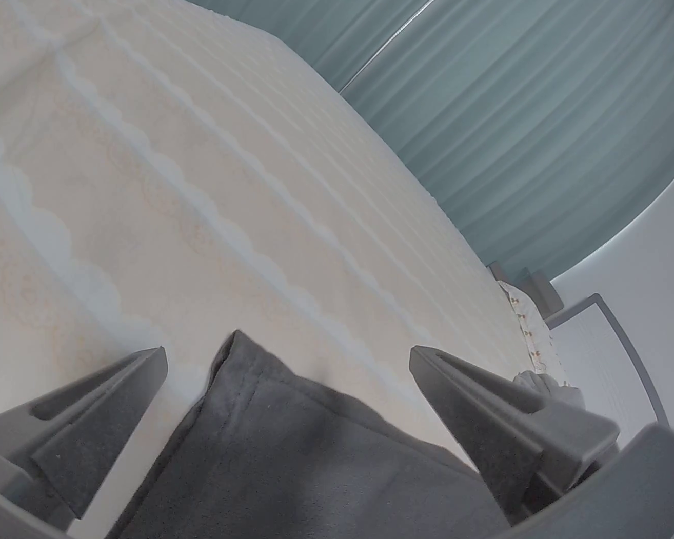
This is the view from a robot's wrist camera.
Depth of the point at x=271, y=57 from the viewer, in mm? It's about 483 millimetres away.
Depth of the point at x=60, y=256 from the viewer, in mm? It's about 66 millimetres away.
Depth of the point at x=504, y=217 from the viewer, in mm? It's about 1395 millimetres away.
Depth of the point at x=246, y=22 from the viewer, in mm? It's about 938 millimetres away.
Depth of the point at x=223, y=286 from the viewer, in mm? It's about 122 millimetres away.
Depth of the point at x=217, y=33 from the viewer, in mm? It's about 326 millimetres away.
